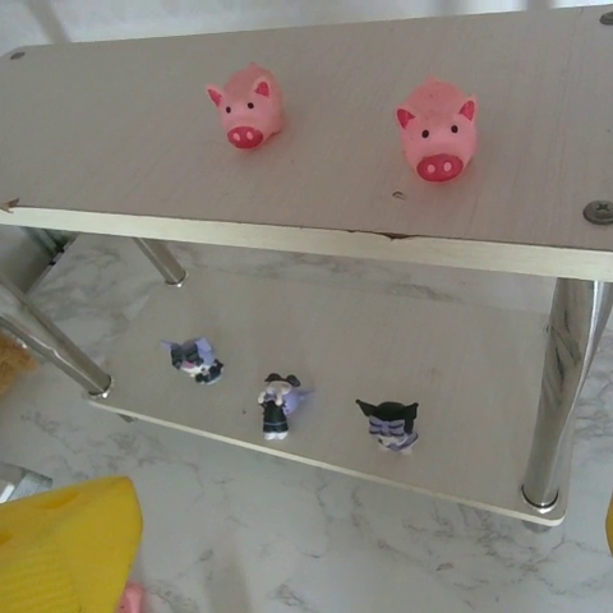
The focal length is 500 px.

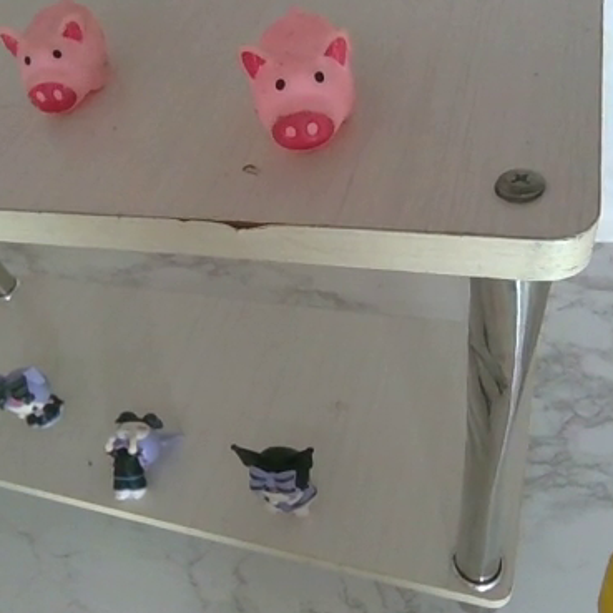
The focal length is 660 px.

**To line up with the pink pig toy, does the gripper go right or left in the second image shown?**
left

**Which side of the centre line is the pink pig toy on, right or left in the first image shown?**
right

